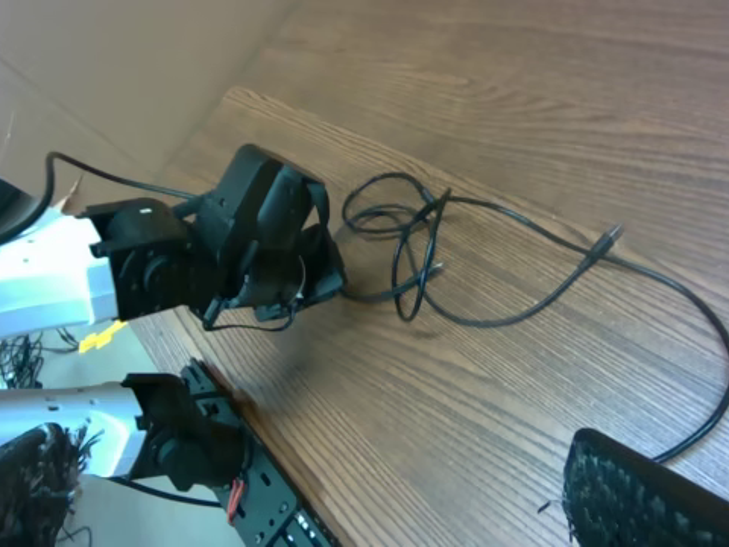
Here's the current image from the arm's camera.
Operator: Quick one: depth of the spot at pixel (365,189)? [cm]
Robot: 62.5
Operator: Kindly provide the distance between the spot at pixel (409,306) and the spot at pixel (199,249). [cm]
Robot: 25.5
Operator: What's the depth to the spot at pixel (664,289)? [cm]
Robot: 41.8
